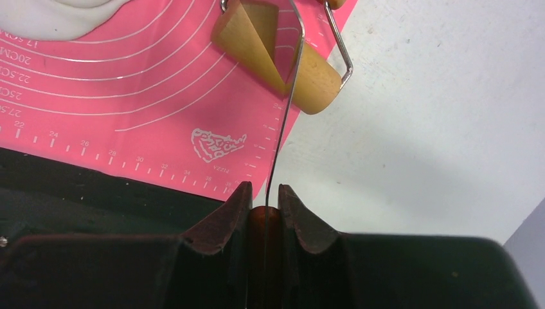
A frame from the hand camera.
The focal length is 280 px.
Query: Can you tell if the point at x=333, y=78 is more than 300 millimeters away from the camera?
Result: Nope
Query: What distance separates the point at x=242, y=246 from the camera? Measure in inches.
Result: Somewhere near 3.2 inches.
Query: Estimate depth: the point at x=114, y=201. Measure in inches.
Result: 9.0 inches from the camera.
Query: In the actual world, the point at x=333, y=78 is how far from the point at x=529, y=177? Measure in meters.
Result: I get 0.434 meters.
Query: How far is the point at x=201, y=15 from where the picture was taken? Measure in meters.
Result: It's 0.191 meters away.
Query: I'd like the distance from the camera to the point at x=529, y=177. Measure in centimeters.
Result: 43.0 centimeters.
